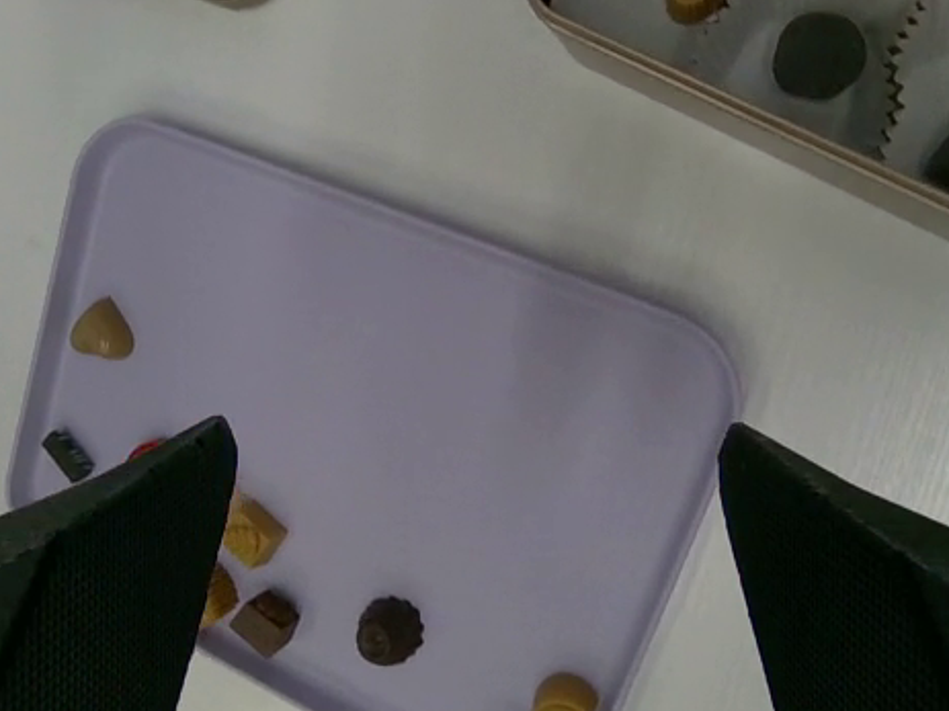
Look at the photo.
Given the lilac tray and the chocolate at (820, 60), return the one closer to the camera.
chocolate
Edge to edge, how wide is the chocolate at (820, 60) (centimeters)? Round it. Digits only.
3
